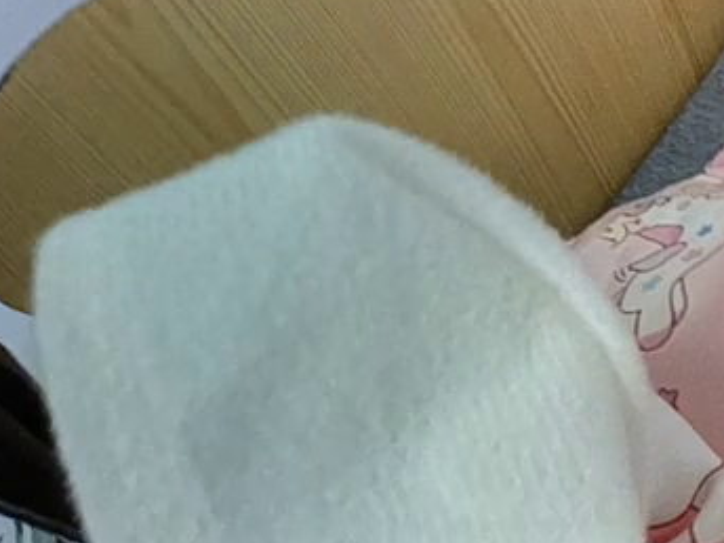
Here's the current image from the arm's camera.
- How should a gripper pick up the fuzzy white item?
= Pinch a fold of it gently and lift slowly so that it doesn't snag or stretch.
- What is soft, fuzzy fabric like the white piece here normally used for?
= Soft, fuzzy fabric like this is normally used for warm clothing or covers.
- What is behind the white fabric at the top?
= A light brown wood-grain surface with a rounded corner is behind it.
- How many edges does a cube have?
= Twelve edges
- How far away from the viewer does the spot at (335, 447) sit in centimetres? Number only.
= 5.7
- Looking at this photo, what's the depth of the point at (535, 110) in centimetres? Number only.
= 25.1
